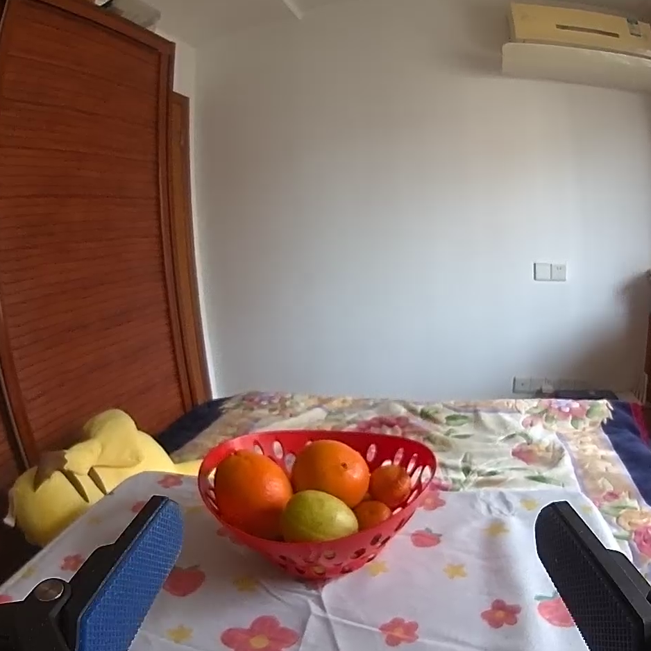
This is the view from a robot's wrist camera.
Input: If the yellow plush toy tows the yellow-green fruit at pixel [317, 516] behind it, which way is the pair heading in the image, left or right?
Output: left
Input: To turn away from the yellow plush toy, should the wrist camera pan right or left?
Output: right
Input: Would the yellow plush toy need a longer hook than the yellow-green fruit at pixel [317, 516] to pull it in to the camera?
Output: yes
